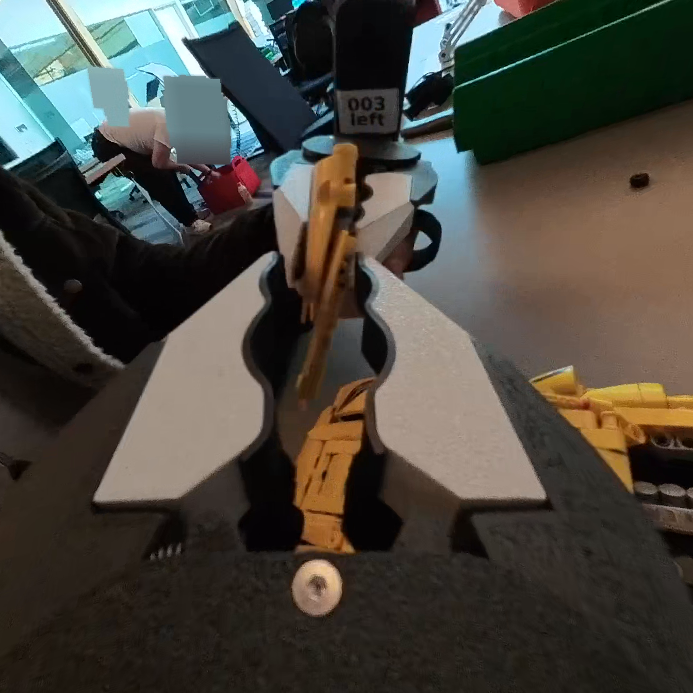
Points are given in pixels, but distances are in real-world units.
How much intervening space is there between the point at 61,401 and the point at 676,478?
1.453ft

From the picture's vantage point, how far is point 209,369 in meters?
0.086

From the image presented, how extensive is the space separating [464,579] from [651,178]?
17.01 inches

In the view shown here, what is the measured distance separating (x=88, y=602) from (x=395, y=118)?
0.278 meters

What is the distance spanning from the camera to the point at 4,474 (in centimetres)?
32.8

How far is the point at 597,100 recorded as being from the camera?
42.7 cm

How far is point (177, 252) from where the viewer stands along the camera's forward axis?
0.410m

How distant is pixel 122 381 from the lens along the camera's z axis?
0.272 feet

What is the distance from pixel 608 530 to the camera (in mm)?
65

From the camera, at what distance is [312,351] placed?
0.146 meters

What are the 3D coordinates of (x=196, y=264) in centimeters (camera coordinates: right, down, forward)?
(-14.6, -8.1, 38.2)

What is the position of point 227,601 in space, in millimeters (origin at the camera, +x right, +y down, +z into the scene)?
(-14, 29, 51)

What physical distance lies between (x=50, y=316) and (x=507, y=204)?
1.414ft

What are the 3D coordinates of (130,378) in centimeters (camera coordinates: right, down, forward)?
(-4.5, 0.6, 8.3)

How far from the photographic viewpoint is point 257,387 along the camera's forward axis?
8.3cm

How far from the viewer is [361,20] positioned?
0.210m
